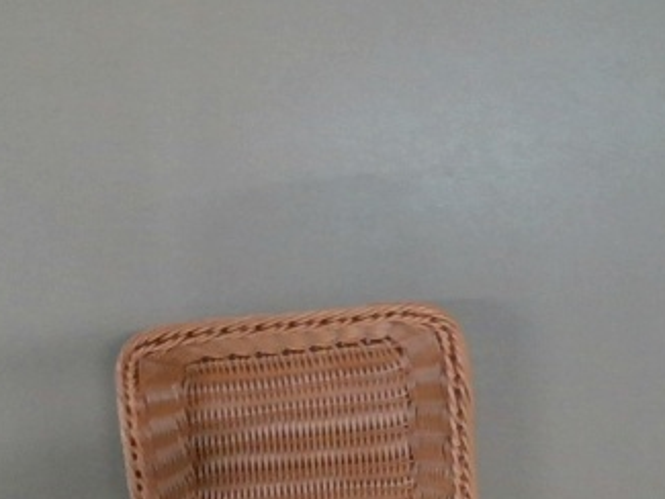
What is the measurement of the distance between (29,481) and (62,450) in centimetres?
3.8

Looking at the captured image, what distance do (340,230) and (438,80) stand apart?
130mm

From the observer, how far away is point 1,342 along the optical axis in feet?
1.975

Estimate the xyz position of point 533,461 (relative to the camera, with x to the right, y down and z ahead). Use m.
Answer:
(0.155, 0.164, 0.604)

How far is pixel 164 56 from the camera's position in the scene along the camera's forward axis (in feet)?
1.950

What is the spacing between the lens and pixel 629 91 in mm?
593

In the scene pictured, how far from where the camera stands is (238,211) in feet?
1.961

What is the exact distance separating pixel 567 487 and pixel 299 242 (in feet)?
0.923

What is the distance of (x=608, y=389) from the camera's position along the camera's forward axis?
0.601 meters

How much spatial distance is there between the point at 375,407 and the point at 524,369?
0.117 meters

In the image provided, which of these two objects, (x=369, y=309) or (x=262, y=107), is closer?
(x=369, y=309)

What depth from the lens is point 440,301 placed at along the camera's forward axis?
60.0 cm

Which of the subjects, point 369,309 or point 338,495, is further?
point 338,495

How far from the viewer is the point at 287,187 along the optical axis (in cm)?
59.7

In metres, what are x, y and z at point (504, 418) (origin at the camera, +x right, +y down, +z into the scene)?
(0.132, 0.130, 0.603)

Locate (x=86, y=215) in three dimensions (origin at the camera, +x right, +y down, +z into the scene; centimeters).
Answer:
(-18.6, -2.5, 59.8)

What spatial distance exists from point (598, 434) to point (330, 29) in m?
0.365

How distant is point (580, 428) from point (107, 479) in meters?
0.370

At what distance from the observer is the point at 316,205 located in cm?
59.8

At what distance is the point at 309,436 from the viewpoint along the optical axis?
0.598m

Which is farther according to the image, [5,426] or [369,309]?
[5,426]
